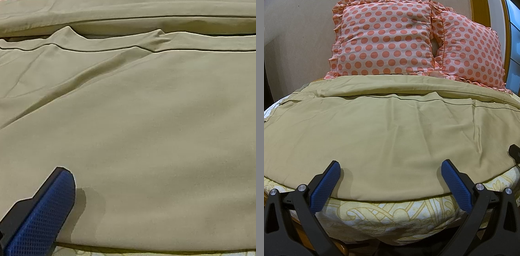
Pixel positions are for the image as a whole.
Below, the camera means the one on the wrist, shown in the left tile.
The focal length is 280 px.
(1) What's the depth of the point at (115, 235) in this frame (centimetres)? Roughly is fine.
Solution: 10 centimetres
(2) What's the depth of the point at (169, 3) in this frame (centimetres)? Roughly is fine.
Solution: 25 centimetres
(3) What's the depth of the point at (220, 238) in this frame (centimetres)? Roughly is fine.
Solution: 9 centimetres
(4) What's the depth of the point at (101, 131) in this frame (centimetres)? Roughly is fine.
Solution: 15 centimetres
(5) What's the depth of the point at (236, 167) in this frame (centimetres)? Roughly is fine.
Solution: 12 centimetres
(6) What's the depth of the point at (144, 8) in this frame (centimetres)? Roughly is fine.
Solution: 26 centimetres
